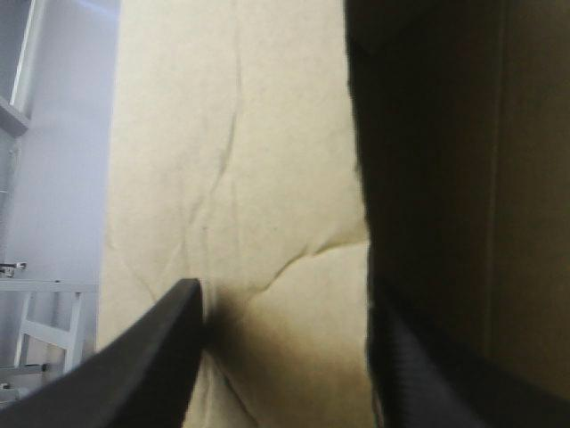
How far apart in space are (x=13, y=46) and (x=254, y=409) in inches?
135.35

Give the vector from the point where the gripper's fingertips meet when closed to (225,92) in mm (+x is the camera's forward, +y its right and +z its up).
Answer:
(6, -18, 60)

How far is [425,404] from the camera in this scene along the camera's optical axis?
0.076 m

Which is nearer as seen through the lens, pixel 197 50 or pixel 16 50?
pixel 197 50

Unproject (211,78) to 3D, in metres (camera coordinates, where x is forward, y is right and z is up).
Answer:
(0.131, -0.021, 0.033)

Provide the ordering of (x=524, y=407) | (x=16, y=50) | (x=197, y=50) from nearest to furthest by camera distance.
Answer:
(x=524, y=407) → (x=197, y=50) → (x=16, y=50)

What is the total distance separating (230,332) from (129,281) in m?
0.050

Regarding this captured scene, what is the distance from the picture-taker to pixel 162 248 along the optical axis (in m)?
0.136

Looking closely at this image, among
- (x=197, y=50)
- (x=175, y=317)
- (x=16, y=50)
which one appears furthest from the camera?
(x=16, y=50)

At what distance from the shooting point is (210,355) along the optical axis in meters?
0.115

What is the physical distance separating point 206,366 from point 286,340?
2.7cm

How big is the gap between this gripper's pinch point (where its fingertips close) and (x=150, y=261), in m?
0.048

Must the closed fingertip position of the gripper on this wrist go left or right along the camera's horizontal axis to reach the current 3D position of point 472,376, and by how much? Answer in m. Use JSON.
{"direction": "right", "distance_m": 0.029}

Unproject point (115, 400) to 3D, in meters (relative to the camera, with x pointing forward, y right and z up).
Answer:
(0.065, -0.024, -0.030)

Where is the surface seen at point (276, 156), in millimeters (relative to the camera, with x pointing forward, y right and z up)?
(111, -1, 9)

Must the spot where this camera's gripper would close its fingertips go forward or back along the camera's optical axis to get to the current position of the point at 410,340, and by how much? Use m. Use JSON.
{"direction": "back", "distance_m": 0.035}

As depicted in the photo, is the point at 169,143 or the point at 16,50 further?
the point at 16,50

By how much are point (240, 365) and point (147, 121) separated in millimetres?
83

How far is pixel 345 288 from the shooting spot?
0.097 metres

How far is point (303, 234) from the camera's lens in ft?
0.336

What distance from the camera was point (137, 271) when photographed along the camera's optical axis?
14.3 centimetres

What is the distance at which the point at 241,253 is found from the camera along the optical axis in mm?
113

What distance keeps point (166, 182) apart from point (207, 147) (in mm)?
20

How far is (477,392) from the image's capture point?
0.067 meters

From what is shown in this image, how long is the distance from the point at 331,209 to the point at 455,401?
0.046 meters

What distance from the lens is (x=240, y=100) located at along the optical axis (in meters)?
0.123

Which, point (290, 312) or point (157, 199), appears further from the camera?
point (157, 199)
